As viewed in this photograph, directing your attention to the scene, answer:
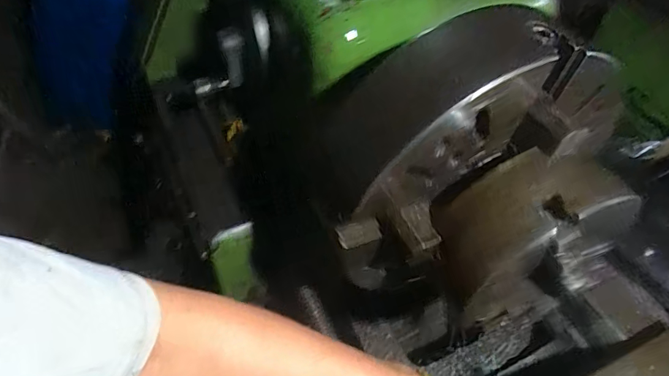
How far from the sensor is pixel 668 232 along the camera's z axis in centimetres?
140.4

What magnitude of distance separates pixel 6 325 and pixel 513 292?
44.0 centimetres

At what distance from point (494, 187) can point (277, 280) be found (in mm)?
350

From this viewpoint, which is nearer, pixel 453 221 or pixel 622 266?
pixel 453 221

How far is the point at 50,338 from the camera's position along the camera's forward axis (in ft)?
0.850

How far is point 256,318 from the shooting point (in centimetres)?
36.5

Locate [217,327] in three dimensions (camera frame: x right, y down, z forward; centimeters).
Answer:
(-8.9, 10.7, 34.1)

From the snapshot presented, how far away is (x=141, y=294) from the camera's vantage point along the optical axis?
0.299 metres

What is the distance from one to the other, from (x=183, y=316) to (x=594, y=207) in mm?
363

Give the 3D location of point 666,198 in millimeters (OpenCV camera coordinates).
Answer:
(1017, 31, 1375)

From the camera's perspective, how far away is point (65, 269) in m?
0.271

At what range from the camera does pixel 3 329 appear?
0.789 feet

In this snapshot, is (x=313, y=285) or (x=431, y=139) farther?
(x=313, y=285)

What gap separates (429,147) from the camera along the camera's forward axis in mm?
419

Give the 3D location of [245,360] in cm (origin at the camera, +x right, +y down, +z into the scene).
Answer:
(-6.8, 13.2, 34.4)

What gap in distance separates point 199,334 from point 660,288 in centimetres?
142.7

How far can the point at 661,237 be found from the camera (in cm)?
141.5

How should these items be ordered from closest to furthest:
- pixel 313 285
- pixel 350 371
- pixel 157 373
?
pixel 157 373, pixel 350 371, pixel 313 285

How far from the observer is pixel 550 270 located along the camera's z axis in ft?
1.469

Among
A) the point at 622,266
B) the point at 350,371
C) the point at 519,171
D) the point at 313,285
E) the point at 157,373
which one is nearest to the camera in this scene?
the point at 157,373

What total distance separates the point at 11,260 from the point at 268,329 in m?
0.186

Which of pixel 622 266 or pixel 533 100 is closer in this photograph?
pixel 533 100

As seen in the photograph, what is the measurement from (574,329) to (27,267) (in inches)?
27.43
